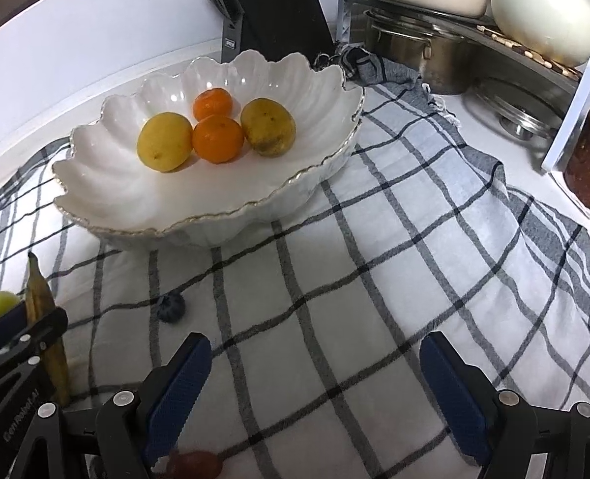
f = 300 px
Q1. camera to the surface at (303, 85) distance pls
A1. around 29.6cm

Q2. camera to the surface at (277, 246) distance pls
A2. around 22.4cm

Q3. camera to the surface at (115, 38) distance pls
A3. around 32.9cm

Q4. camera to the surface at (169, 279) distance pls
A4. around 21.0cm

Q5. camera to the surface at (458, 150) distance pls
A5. around 28.3cm

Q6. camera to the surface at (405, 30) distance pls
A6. around 32.9cm

